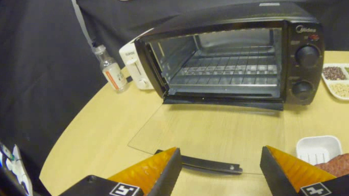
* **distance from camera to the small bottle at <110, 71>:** 55cm.
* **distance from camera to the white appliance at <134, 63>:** 47cm.
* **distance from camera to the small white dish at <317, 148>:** 17cm.
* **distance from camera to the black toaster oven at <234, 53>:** 45cm.
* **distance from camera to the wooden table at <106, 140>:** 43cm.
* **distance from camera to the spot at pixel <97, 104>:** 62cm.
